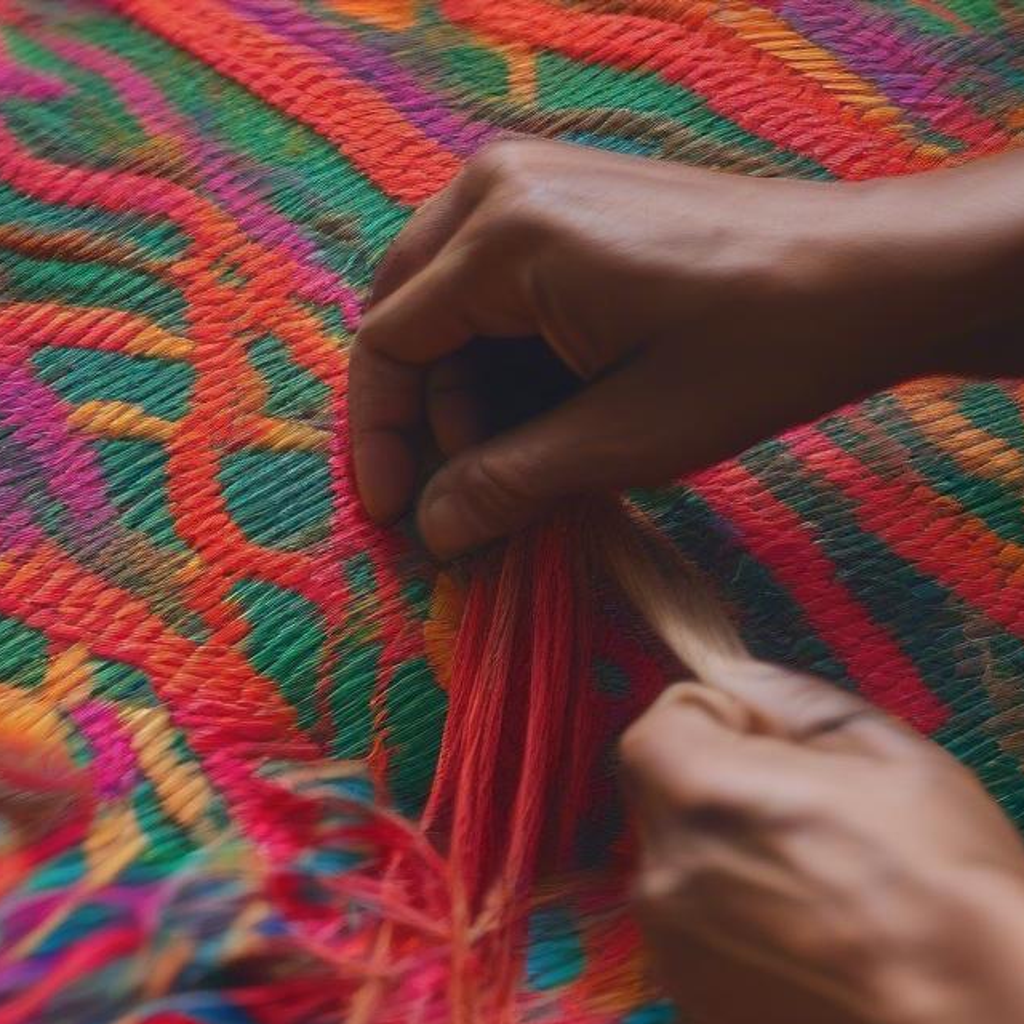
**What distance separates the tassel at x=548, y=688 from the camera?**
52.8 cm

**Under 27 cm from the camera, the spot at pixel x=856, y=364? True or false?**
False

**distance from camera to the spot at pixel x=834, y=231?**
51.2 cm

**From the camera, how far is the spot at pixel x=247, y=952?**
47.7 cm

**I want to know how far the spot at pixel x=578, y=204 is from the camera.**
50.7 cm

